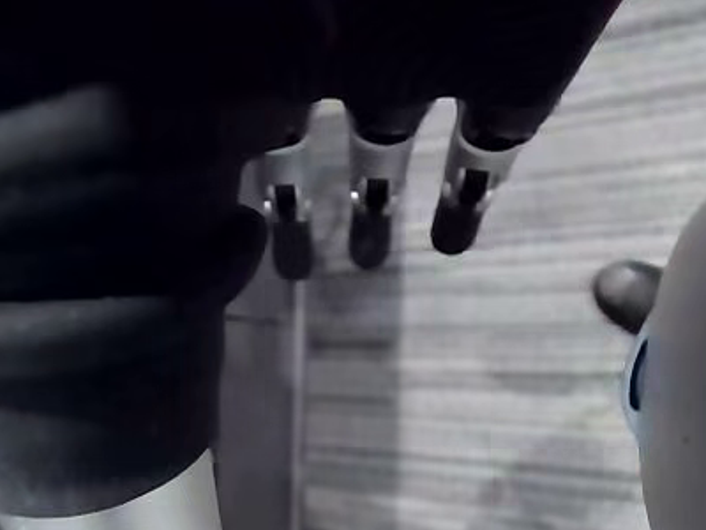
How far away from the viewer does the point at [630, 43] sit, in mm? Around 564 millimetres
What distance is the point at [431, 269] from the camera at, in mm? Around 627 millimetres
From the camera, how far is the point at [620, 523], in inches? Around 20.3 inches
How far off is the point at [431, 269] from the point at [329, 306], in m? Around 0.141 metres
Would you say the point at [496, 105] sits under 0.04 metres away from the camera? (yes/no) No
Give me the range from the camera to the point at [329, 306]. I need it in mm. Around 679 millimetres
